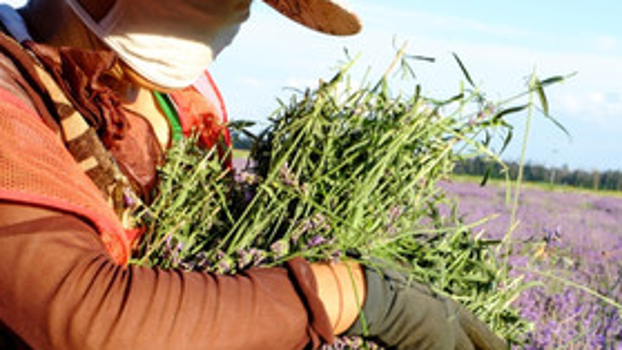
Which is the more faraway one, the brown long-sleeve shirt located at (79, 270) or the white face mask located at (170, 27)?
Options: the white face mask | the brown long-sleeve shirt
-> the white face mask
